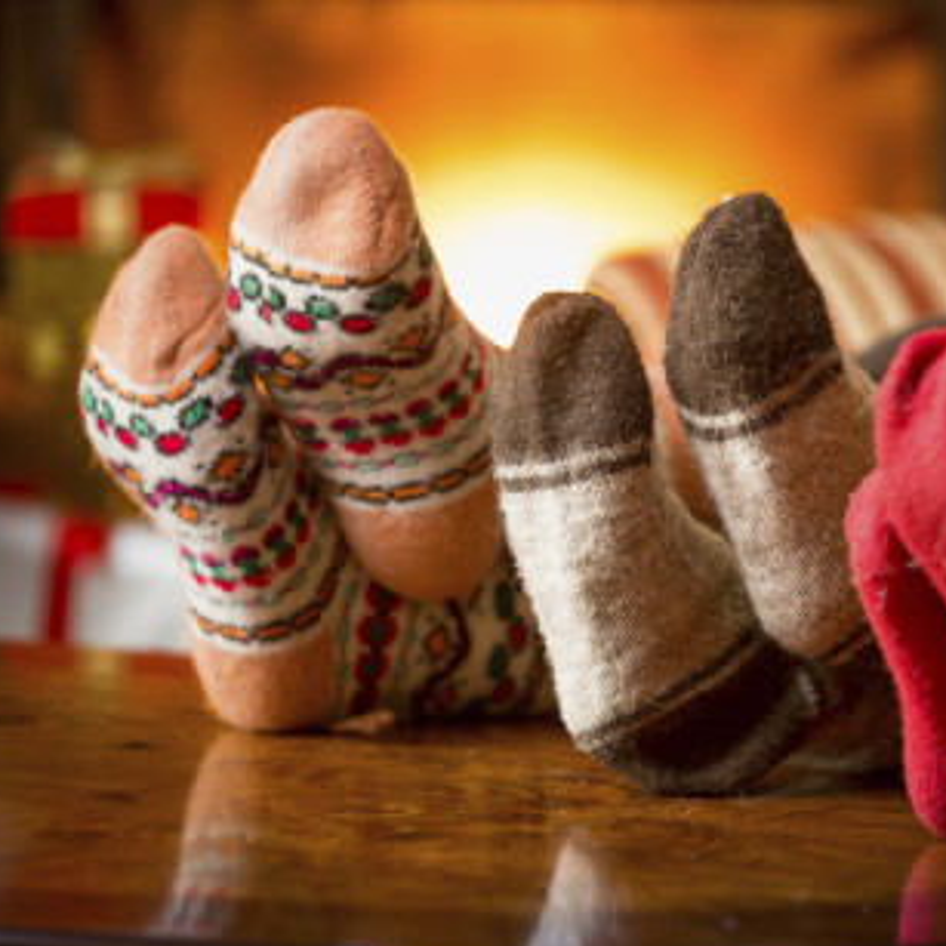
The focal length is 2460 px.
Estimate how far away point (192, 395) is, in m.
0.98
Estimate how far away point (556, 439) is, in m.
0.91
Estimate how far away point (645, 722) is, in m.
0.92
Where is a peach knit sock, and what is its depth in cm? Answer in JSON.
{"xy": [272, 531], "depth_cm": 101.1}
